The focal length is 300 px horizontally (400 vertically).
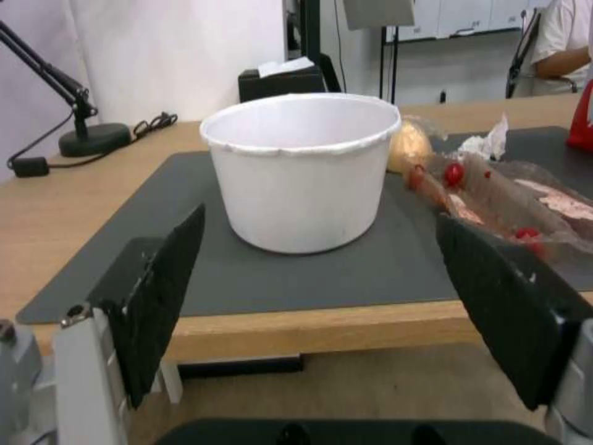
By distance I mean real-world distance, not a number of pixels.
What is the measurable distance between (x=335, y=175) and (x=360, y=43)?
2.681m

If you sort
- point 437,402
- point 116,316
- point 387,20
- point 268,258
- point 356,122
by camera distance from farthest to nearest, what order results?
1. point 387,20
2. point 437,402
3. point 356,122
4. point 268,258
5. point 116,316

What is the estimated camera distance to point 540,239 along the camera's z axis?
0.870ft

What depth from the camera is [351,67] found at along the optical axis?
2708 millimetres

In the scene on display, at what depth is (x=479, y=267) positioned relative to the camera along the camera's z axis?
0.319 ft

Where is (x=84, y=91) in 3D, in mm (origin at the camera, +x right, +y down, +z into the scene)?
(-468, -219, 653)

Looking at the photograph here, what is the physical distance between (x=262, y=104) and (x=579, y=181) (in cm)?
43.6

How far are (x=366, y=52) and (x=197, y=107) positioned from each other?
2.216m

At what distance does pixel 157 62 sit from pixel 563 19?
2024 mm

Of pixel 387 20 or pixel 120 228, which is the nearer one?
pixel 120 228

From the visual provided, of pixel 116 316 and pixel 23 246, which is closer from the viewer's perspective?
pixel 116 316

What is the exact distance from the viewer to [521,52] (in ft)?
5.987

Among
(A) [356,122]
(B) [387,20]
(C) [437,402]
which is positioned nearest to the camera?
(A) [356,122]

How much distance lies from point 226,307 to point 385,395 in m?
1.010

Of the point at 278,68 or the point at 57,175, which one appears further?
the point at 278,68

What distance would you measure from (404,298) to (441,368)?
43.05 inches

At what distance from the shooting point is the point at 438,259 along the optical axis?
29.7 cm

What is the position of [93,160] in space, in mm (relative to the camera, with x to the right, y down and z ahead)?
(-410, -96, 599)

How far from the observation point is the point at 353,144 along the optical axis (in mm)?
260

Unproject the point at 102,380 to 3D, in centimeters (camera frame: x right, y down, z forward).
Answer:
(-4.1, 2.5, 6.3)

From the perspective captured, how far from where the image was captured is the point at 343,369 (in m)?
1.188

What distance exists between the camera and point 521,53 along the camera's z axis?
182.3cm

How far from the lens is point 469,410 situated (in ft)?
3.431
